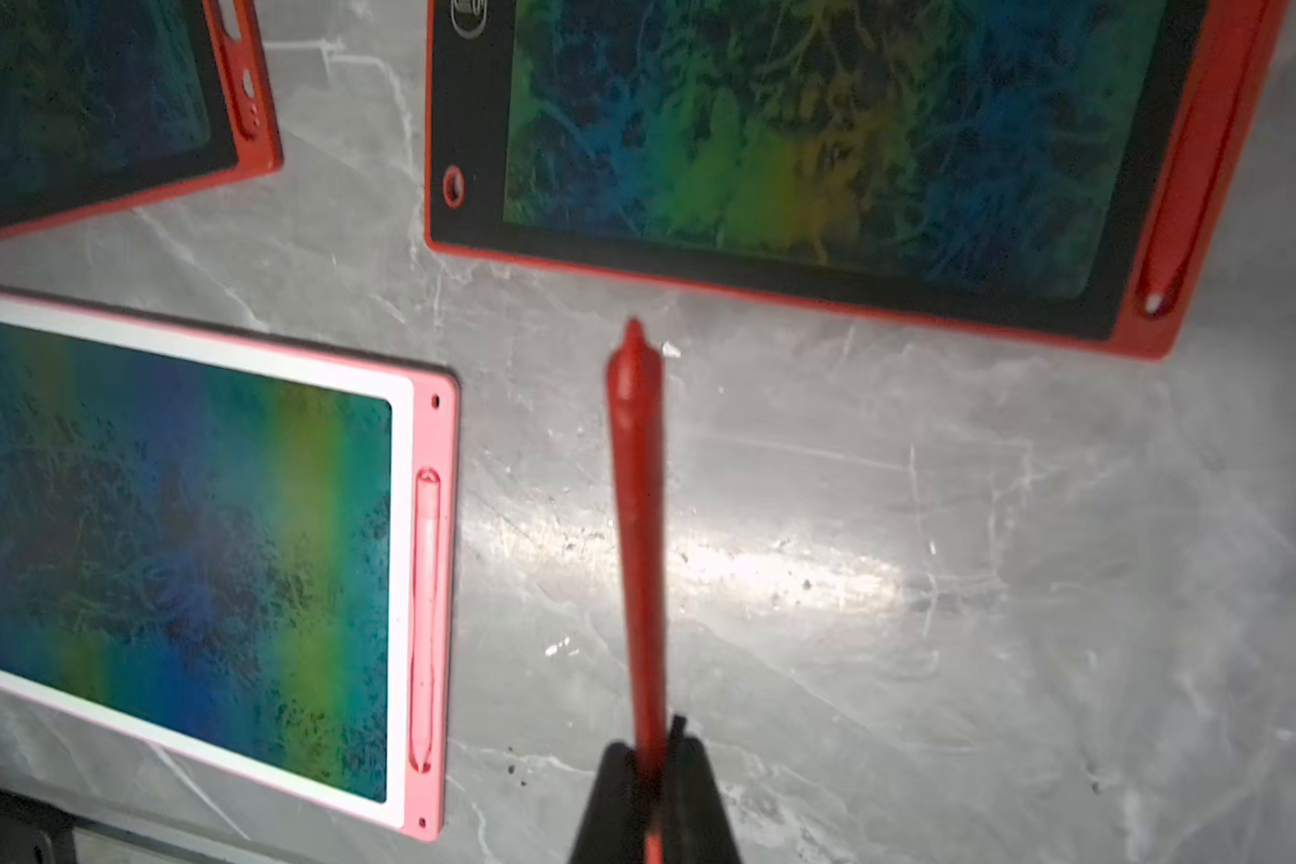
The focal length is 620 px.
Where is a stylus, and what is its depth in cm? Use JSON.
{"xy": [425, 583], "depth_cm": 23.9}
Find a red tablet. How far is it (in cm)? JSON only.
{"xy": [898, 99], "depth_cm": 16.9}
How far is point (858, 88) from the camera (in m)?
0.171
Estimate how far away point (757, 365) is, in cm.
19.5
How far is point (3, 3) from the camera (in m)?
0.236
